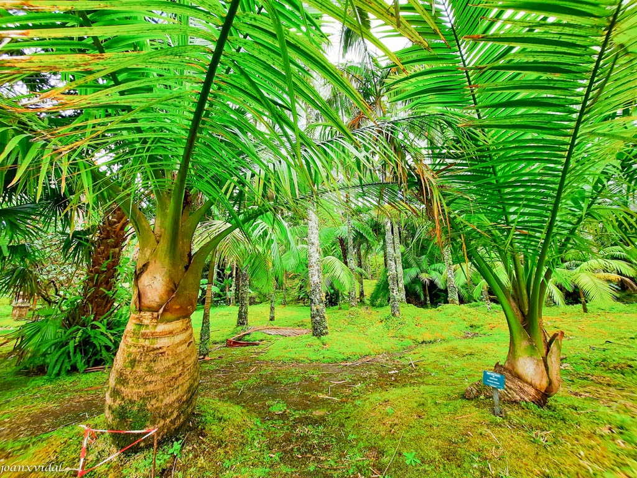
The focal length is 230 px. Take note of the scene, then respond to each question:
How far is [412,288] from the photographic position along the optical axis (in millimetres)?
11094

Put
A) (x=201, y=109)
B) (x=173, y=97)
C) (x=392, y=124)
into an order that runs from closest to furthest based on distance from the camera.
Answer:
(x=173, y=97) < (x=201, y=109) < (x=392, y=124)

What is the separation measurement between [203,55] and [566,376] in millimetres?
3285

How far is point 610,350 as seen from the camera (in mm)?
2367

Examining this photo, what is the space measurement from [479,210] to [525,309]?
804mm

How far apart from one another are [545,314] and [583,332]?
2.62 m

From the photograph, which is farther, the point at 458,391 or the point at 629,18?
the point at 458,391

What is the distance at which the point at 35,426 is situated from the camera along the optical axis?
5.42ft

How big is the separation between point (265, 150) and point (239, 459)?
2.13 metres

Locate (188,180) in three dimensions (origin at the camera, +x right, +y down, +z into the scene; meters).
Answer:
(-0.81, -0.36, 1.43)

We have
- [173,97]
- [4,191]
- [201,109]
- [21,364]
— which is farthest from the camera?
[21,364]

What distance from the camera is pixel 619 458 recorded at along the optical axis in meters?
1.05

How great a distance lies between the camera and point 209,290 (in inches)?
154

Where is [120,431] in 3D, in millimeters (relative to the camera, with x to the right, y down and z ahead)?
(-1104, 1072, 1280)

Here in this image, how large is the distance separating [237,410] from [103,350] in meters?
2.29

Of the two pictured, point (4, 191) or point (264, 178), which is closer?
point (264, 178)

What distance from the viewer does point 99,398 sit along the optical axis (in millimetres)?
2115

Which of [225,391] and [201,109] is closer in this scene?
[201,109]

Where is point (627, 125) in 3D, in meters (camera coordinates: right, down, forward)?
(1.72, -0.63, 1.28)

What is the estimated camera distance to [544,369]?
1.54m

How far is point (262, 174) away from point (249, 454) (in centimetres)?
180

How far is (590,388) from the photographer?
168cm

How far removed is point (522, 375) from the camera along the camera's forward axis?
1.57m
